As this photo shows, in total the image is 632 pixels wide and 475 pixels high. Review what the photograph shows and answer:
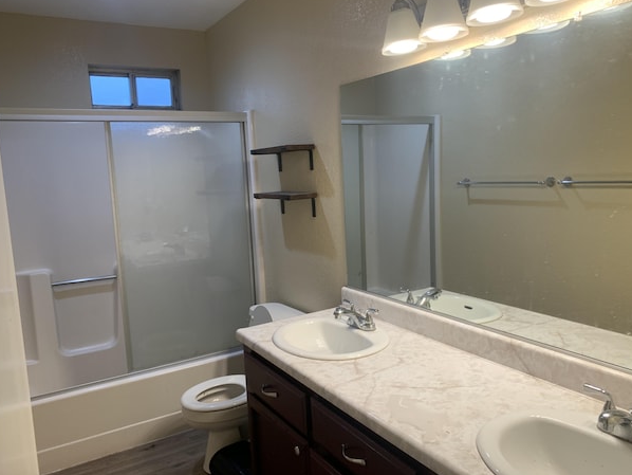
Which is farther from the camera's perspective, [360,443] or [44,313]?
[44,313]

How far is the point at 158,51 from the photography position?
3452 mm

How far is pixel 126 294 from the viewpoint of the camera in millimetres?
2957

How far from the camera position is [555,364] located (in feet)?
4.53

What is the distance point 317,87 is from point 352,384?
59.5 inches

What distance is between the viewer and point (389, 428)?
120cm

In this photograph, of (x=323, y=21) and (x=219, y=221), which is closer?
(x=323, y=21)

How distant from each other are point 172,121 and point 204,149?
259 millimetres

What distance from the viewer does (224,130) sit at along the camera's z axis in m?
3.12

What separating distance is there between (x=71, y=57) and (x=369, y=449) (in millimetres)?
3126

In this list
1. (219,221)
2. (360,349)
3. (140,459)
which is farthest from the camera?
(219,221)

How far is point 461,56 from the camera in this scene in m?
1.65

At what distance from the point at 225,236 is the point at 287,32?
4.42 feet

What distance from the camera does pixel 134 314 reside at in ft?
9.83

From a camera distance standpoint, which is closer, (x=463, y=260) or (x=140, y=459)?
(x=463, y=260)

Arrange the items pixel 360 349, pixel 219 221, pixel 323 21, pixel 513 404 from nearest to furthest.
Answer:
pixel 513 404 → pixel 360 349 → pixel 323 21 → pixel 219 221

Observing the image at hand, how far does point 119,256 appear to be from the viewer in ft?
9.50

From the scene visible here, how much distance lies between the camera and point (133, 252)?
2.94 meters

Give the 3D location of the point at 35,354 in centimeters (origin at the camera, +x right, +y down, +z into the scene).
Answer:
(-187, 78, 324)

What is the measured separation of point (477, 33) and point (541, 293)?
873 millimetres

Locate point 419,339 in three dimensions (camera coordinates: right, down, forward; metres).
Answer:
(0.39, 0.39, 1.83)

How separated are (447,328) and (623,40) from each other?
1042 mm

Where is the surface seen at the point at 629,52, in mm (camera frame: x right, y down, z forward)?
(790, -466, 1188)
